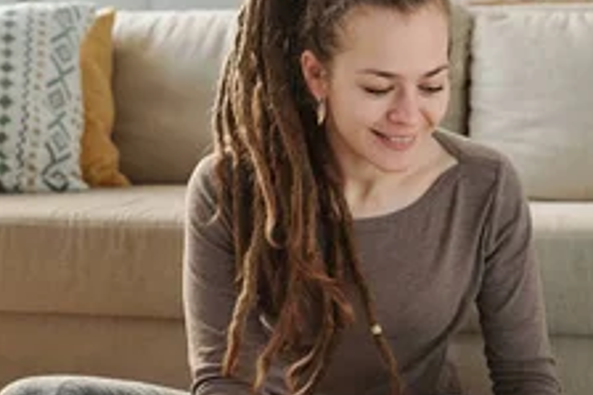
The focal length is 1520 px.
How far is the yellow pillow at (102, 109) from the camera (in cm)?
298.8
